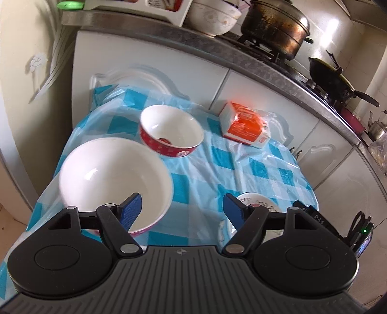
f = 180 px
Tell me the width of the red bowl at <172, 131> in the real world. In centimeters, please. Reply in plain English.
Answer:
About 11.3 cm across.
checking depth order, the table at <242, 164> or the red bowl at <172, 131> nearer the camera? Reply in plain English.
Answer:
I'd say the red bowl.
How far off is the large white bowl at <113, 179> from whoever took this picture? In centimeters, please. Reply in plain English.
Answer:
It's about 22.2 cm away.
